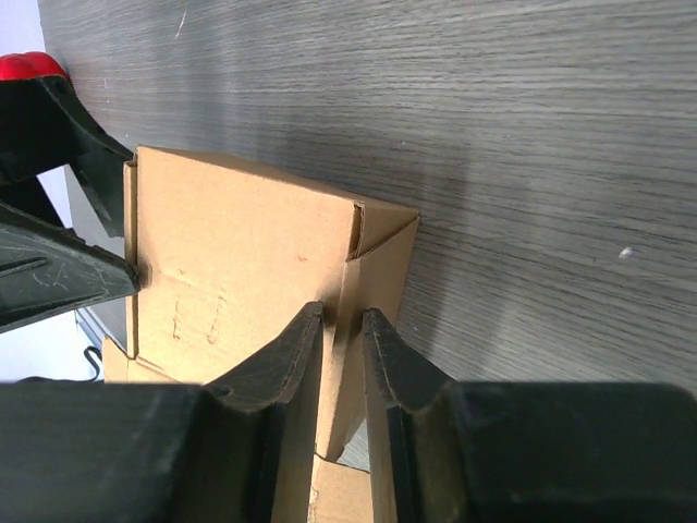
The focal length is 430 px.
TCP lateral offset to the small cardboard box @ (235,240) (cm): left by 4.1
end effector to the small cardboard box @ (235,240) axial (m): 0.027
